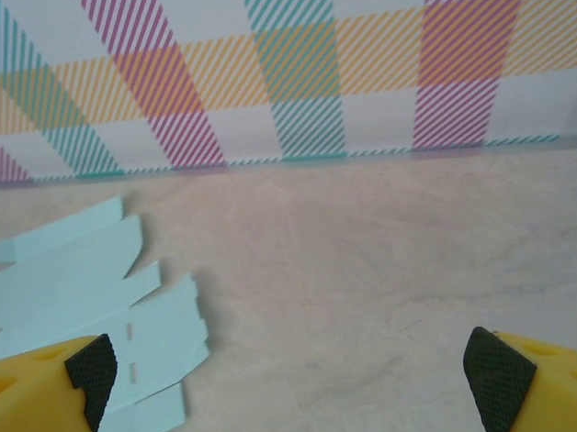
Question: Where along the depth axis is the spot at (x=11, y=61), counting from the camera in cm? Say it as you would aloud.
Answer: forty-four centimetres

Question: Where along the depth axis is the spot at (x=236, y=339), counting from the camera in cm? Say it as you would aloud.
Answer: thirty-four centimetres

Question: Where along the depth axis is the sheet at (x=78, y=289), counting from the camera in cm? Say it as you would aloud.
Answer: forty-two centimetres

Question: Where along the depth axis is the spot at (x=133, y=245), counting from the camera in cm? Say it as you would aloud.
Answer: forty-five centimetres

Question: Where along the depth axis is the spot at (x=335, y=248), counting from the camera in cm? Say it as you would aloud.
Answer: thirty-nine centimetres

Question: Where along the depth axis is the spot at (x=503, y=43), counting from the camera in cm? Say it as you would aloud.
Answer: thirty-seven centimetres

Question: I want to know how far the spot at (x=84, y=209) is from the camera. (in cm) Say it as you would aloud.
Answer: fifty-one centimetres

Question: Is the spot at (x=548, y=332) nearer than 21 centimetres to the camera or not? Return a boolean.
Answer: false

